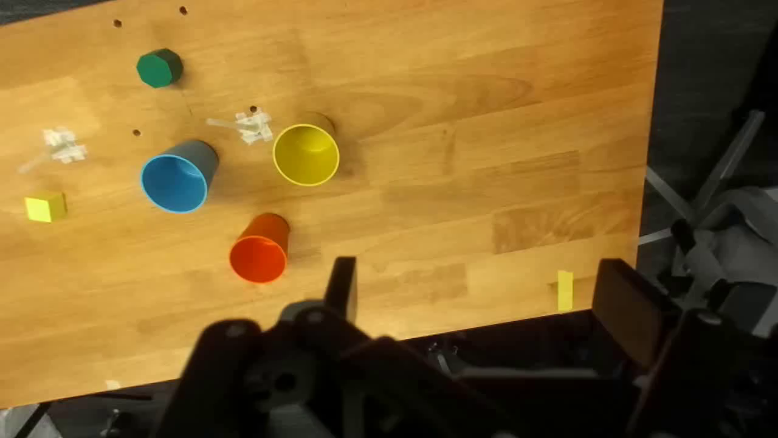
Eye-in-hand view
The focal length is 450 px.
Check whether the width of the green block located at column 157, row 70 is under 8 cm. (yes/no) Yes
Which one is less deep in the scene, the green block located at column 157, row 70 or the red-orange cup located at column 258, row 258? The green block is closest.
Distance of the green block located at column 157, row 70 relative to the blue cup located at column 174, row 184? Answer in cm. ~14.7 cm
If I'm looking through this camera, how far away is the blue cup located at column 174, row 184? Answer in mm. Estimated at 590 mm.
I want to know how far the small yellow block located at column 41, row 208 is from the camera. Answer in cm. Roughly 60.7 cm from the viewpoint.
